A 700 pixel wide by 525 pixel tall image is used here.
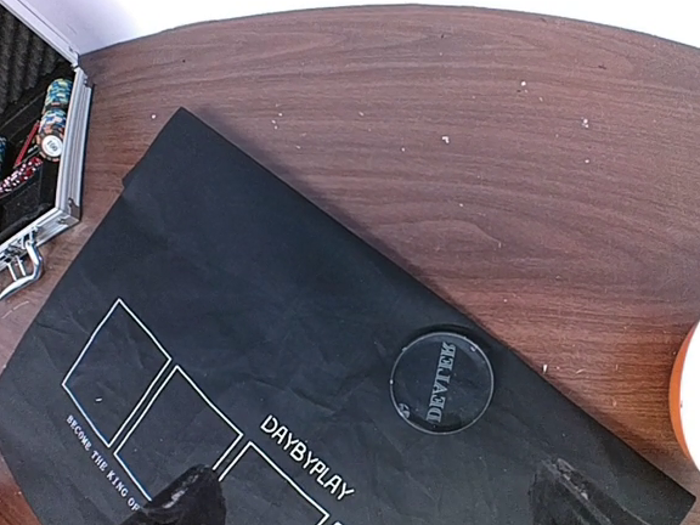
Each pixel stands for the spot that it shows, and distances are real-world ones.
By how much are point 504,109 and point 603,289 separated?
0.151m

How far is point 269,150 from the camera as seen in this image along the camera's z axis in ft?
1.032

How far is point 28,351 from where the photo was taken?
0.294m

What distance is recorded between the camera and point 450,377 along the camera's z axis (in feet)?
0.749

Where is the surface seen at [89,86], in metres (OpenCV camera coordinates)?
(-0.314, -0.210, 0.398)

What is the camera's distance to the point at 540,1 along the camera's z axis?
297 millimetres

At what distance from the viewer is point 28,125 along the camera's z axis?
39.8 centimetres

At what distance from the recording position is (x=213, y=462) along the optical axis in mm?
247

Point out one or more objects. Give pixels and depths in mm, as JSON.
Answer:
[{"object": "DEALER button", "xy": [441, 382], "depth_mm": 228}]

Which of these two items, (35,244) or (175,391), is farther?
(35,244)

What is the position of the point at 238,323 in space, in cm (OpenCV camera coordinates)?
(-7.5, 4.1, 27.1)

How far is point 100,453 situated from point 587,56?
1.703 feet

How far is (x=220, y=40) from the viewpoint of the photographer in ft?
1.232

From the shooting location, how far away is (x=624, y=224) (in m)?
0.240

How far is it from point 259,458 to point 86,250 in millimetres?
232

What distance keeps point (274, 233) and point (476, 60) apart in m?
0.216

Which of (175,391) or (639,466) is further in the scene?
(175,391)

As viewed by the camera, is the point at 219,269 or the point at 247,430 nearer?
the point at 247,430
